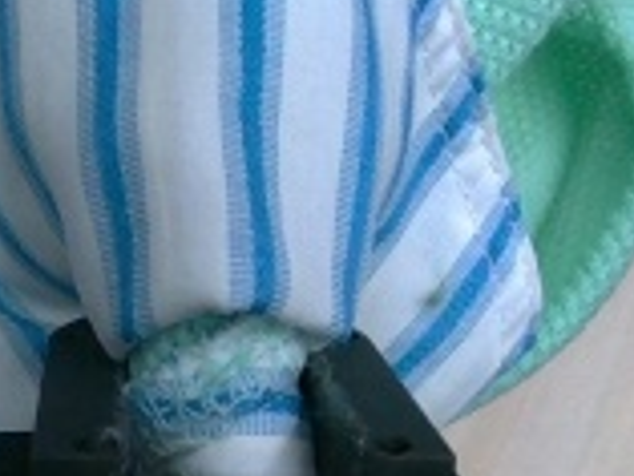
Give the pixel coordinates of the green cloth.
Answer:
(579, 70)

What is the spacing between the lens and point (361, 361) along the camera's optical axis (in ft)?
0.299

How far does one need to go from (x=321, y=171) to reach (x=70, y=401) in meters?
0.033

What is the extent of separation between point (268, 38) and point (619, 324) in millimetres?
235

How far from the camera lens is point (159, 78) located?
0.081m

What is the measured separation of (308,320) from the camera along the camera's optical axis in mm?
89

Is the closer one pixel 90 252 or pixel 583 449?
pixel 90 252

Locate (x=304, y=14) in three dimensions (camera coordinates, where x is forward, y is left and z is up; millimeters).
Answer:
(84, 2, 20)

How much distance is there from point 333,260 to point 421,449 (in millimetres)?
21

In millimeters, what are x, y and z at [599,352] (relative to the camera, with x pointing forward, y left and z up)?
(288, -83, -36)

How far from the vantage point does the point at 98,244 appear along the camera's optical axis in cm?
8.5

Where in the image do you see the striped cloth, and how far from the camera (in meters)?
(119, 151), 0.082 meters

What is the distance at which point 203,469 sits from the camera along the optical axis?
0.086 meters

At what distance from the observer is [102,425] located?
76 mm

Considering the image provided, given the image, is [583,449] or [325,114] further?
[583,449]

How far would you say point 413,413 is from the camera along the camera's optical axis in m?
0.083

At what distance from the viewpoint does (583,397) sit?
0.922 feet

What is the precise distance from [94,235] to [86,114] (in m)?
0.012
